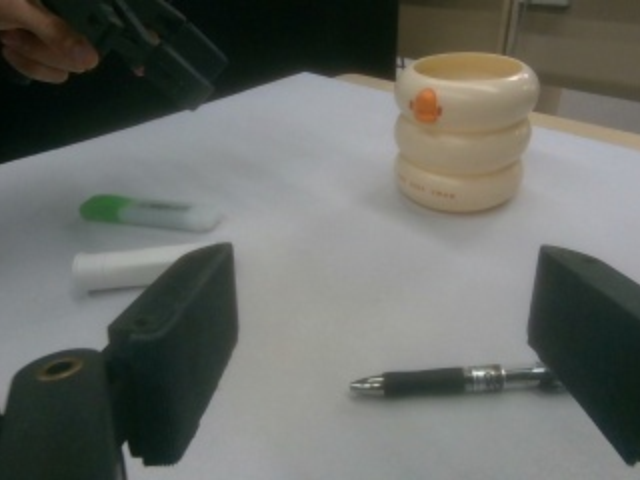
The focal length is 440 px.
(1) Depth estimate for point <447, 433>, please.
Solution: Point <447, 433> sits about 19.3 centimetres away.
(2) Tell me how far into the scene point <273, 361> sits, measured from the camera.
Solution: 23.6 centimetres from the camera.
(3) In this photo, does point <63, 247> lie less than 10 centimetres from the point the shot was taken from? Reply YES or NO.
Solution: NO.
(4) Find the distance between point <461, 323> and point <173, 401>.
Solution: They're about 20.6 centimetres apart.
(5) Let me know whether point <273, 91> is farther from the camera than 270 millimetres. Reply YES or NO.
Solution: YES.
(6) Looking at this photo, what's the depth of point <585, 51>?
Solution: The camera is 144.4 centimetres from point <585, 51>.
